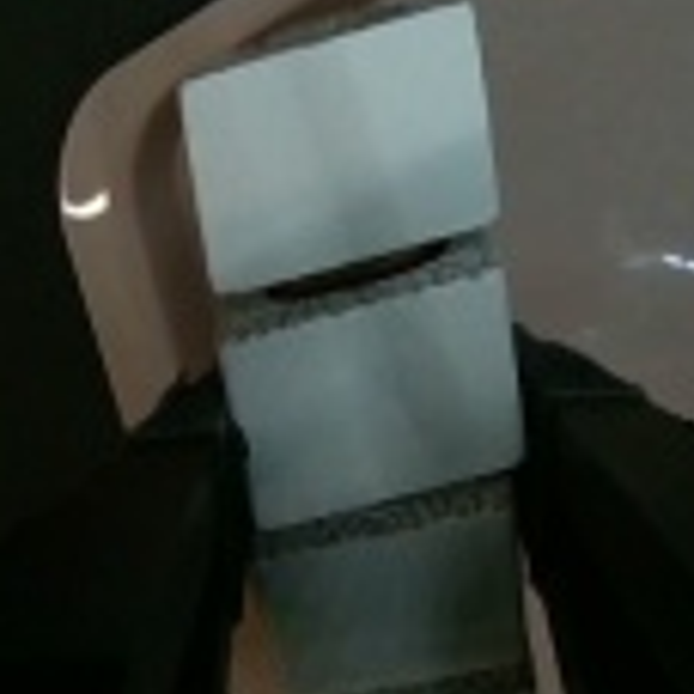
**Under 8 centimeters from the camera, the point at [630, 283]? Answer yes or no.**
no

